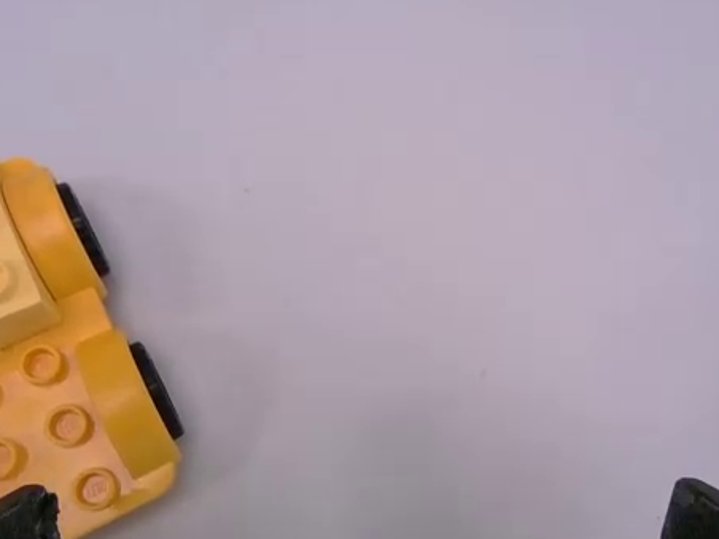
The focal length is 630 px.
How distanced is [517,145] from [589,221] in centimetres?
3.6

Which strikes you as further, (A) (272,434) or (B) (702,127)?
(B) (702,127)

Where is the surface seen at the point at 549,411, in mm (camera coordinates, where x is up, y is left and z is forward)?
(-43, -58, 189)

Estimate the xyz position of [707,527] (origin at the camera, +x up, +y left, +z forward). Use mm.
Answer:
(-35, -47, 82)

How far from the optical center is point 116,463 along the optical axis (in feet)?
0.466

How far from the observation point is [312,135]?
0.205 meters

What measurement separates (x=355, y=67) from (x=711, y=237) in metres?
0.140

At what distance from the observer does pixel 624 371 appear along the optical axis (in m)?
0.198

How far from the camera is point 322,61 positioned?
0.215 meters

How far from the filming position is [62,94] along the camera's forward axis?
0.636ft

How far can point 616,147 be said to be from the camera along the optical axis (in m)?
0.227

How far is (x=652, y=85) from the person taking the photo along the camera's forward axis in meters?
0.241

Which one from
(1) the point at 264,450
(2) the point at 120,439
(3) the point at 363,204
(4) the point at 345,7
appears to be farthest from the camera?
(4) the point at 345,7

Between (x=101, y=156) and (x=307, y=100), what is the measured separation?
0.068 meters

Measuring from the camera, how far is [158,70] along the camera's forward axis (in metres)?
0.202

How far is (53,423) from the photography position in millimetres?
140

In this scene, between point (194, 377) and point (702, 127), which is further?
point (702, 127)

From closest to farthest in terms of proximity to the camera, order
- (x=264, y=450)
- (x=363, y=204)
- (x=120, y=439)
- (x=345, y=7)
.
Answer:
(x=120, y=439) → (x=264, y=450) → (x=363, y=204) → (x=345, y=7)

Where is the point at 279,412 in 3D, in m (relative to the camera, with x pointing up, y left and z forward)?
(-0.040, 0.022, 0.174)

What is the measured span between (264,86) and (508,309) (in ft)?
0.353

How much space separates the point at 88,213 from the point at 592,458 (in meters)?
0.167

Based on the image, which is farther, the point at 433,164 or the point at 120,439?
the point at 433,164
